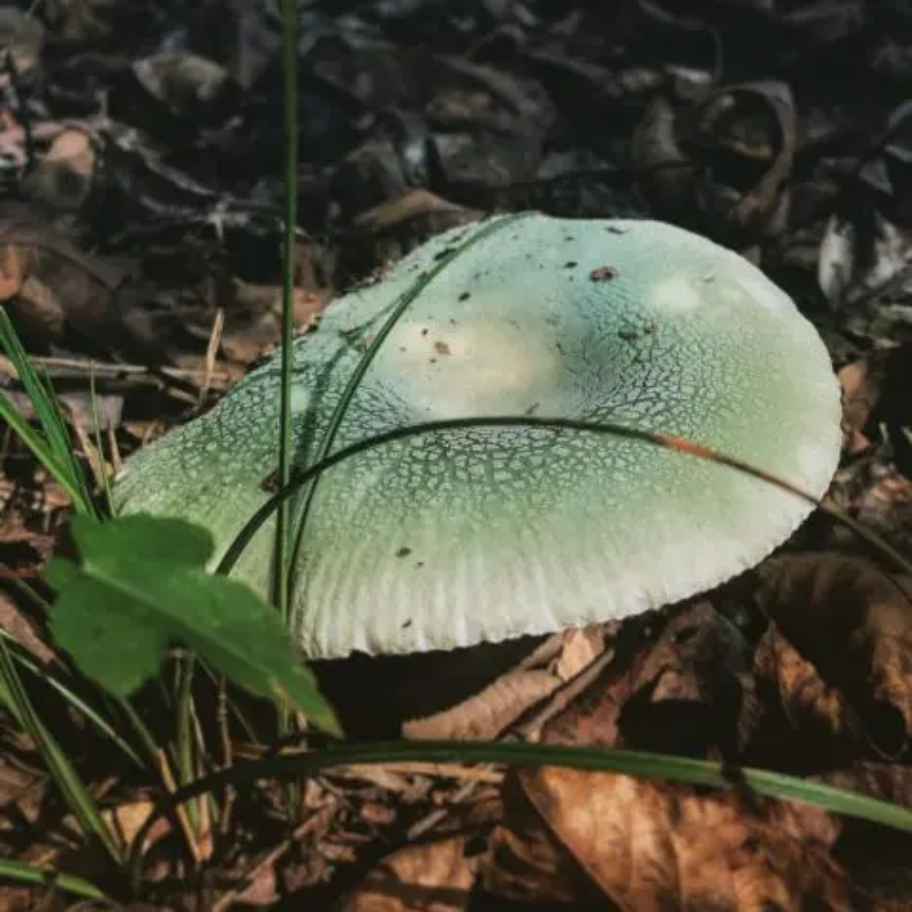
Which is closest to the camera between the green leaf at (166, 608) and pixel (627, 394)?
Should be the green leaf at (166, 608).

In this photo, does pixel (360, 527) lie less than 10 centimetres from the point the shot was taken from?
No

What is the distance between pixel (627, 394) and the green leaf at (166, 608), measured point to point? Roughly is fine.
Looks like 10 centimetres.

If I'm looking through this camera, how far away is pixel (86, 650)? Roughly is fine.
Maybe 18 centimetres.

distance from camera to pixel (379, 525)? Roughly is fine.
Around 23 centimetres.

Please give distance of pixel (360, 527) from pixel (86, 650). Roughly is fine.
It's about 6 centimetres.

